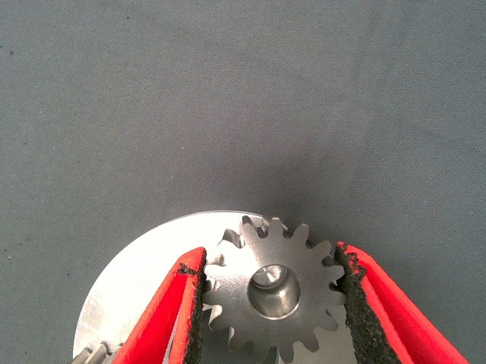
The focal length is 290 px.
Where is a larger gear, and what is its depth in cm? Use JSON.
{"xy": [272, 292], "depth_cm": 8.6}
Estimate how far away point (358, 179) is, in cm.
14.0
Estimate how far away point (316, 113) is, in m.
0.140
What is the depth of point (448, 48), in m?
0.145
